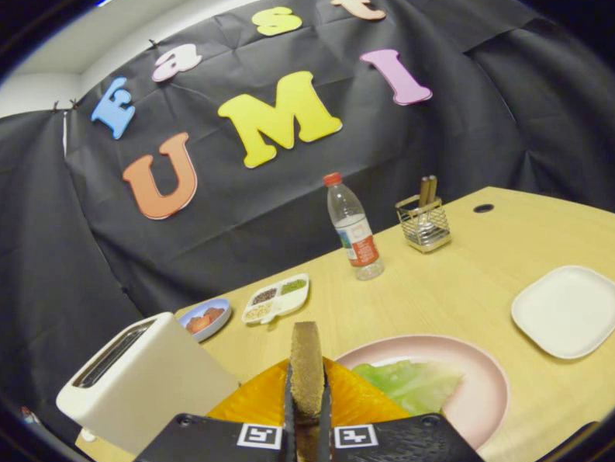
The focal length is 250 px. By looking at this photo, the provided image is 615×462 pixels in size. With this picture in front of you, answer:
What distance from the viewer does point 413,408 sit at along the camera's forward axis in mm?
134

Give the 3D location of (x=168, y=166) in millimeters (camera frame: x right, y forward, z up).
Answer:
(-504, 779, 276)

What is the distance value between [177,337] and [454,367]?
0.281 meters

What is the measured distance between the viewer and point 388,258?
0.523 m

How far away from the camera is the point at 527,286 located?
216mm

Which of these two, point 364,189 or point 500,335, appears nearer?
point 500,335

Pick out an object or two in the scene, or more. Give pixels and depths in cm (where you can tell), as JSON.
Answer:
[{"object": "toaster", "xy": [146, 380], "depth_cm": 14.3}, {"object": "pink plate", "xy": [480, 387], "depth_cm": 12.6}, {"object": "water bottle", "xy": [354, 228]}, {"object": "greens", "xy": [409, 383], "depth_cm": 16.1}, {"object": "white square plate", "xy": [569, 310]}, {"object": "white divided tray", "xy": [277, 298], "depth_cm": 51.6}]

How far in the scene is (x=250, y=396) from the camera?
0.278ft

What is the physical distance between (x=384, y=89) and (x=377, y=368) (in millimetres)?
924

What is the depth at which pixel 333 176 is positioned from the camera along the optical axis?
42.9cm

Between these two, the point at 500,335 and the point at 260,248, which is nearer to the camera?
the point at 500,335

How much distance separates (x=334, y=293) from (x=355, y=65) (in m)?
0.886

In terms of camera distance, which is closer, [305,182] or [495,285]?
[495,285]

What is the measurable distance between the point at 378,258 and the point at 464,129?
2.385ft

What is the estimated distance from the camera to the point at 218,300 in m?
0.622

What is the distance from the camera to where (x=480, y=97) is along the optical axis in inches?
25.88

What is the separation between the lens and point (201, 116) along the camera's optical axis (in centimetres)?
75.7

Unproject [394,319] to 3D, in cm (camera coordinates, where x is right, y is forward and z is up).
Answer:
(11.8, 30.7, -13.7)
